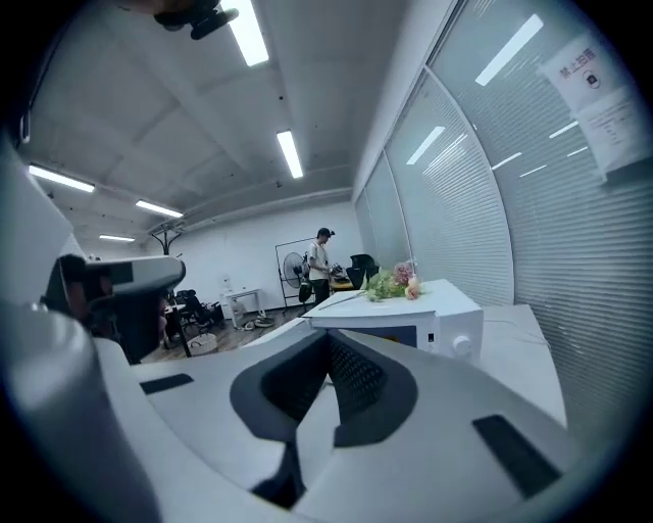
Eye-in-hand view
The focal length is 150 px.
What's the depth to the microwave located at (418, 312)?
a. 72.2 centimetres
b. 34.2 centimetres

b

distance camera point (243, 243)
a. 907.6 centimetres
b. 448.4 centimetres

b

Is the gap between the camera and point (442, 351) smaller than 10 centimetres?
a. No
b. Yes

a

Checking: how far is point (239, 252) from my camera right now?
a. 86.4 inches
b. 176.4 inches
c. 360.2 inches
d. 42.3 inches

b

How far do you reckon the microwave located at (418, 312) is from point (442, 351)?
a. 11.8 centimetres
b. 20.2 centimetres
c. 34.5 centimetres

a

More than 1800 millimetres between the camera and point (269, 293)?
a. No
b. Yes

b

